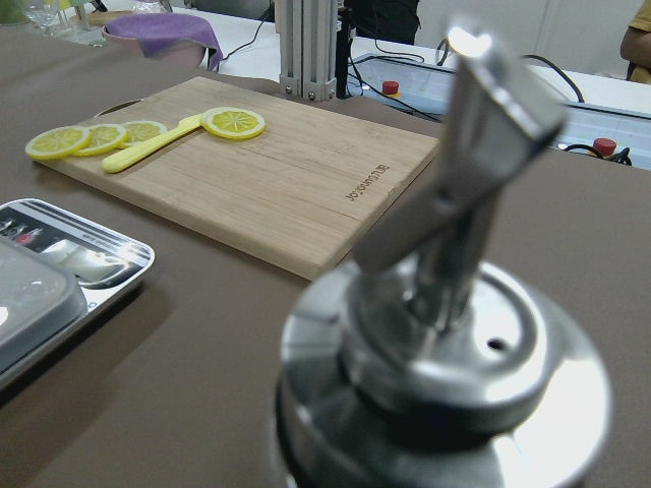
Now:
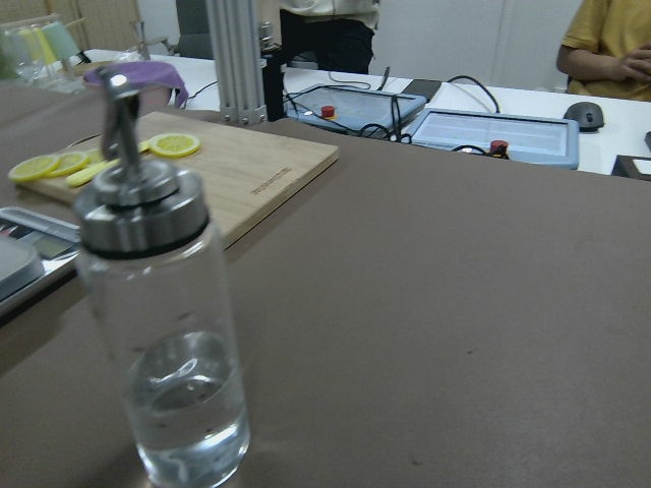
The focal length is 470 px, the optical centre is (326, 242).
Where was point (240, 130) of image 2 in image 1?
[309, 108]
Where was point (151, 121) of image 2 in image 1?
[196, 88]
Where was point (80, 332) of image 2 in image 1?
[141, 407]
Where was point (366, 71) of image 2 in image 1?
[412, 42]
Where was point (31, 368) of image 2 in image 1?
[73, 470]
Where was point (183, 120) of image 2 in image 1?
[236, 90]
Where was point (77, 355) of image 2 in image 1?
[141, 449]
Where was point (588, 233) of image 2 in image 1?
out of view
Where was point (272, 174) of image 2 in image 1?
[365, 172]
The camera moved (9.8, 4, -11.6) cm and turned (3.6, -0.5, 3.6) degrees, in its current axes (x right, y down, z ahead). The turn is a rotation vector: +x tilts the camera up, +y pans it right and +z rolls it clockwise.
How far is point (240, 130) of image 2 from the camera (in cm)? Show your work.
Match in image 1: (309, 108)
Lens distortion: small
Without the rotation = (309, 108) rotated by (-3.6, 0.5, -3.6) degrees = (306, 141)
Parallax in x = 306 − 240 = 66 px
Pixels from centre = 306 − 326 = -20 px
Depth = (focal length × move right − pixels from centre × move ahead) / parallax = (470 × 9.8 − (-20) × (-11.6)) / 66 = (4606 − 232) / 66 = 4374 / 66 = 66.3 cm
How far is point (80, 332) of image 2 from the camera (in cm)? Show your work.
Match in image 1: (141, 407)
Lens distortion: small
Without the rotation = (141, 407) rotated by (-3.6, 0.5, -3.6) degrees = (153, 452)
Parallax in y = 452 − 332 = 120 px
Pixels from centre = 452 − 242 = 210 px
Depth = (focal length × move down − pixels from centre × move ahead) / parallax = (470 × 4 − 210 × (-11.6)) / 120 = (1880 − (-2436)) / 120 = 4316 / 120 = 36.0 cm
